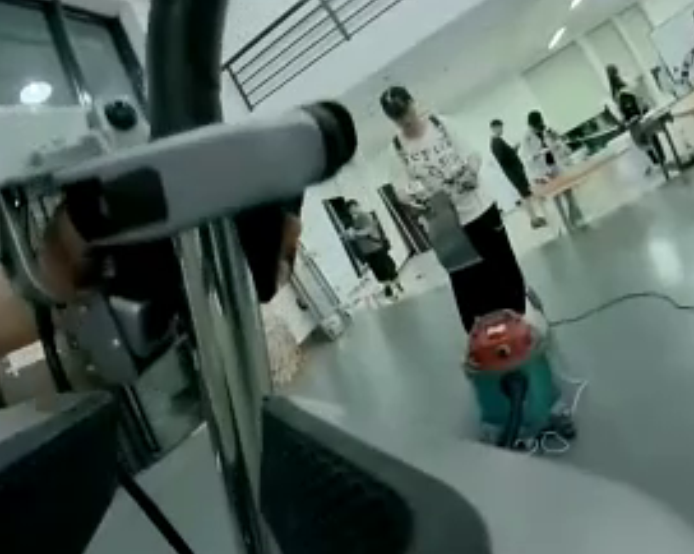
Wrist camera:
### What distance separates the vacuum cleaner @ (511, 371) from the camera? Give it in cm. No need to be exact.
I'd estimate 143 centimeters.

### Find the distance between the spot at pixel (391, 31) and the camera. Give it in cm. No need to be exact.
The depth is 388 centimeters.

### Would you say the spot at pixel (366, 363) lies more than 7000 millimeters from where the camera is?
No

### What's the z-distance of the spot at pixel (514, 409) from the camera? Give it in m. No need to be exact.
It's about 1.38 meters away.

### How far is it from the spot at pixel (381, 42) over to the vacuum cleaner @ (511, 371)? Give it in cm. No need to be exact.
That's roughly 379 centimeters.

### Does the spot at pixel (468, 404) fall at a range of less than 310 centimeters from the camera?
Yes

